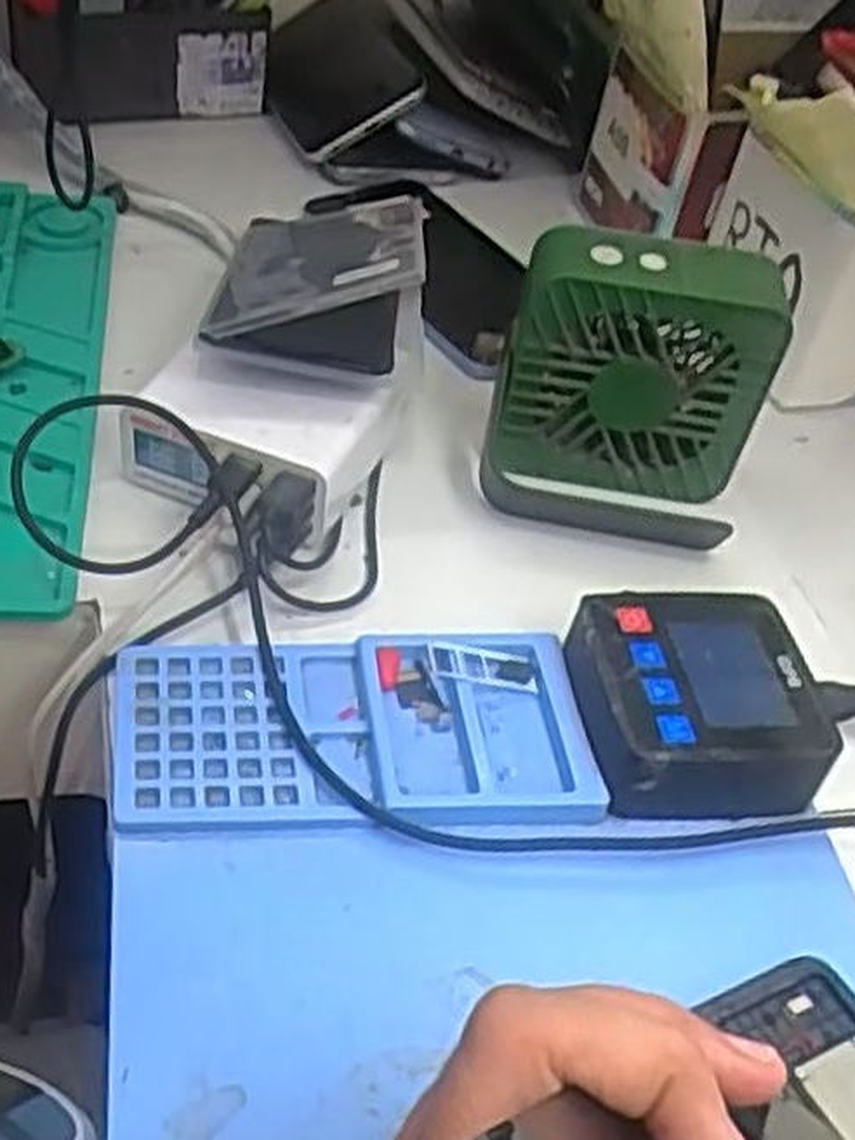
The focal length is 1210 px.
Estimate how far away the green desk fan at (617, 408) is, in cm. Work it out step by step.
Edges: (666, 238), (607, 535)
True size ≈ 11.6 cm
Size in pixels = √((666 − 607)² + (535 − 238)²) = 303 px
Distance = focal length × true size ÷ size in pixels = 1210 × 11.6 ÷ 303 = 46.3 cm
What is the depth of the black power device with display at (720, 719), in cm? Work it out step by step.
Edges: (579, 715), (834, 717)
True size ≈ 8.2 cm
Size in pixels = √((834 − 579)² + (717 − 715)²) = 255 px
Distance = focal length × true size ÷ size in pixels = 1210 × 8.2 ÷ 255 = 38.9 cm
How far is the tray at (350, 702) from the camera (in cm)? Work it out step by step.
Edges: (111, 734), (583, 728)
True size ≈ 14.8 cm
Size in pixels = √((583 − 111)² + (734 − 728)²) = 472 px
Distance = focal length × true size ÷ size in pixels = 1210 × 14.8 ÷ 472 = 37.9 cm
